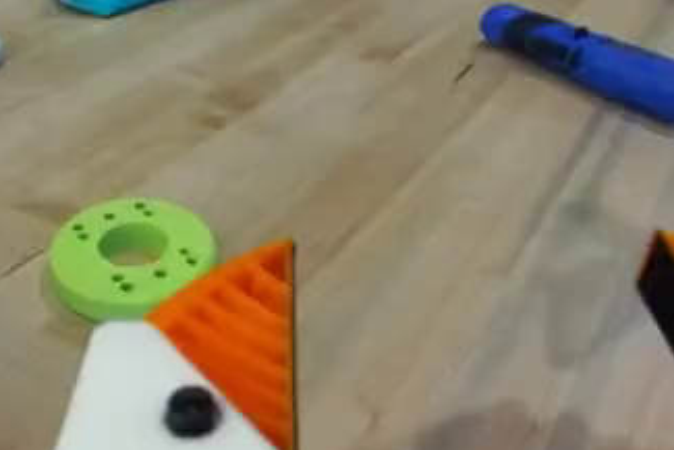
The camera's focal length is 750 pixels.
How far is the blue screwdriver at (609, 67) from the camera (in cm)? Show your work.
True span ≈ 4.1 cm
Opposite edges: (599, 94), (619, 44)
Apparent span = √((619 - 599)² + (94 - 44)²) = 54 px
Depth = focal length · true span / apparent span = 750 · 4.1 / 54 = 56.9 cm
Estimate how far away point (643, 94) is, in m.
0.589
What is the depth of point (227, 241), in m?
0.445
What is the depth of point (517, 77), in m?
0.645
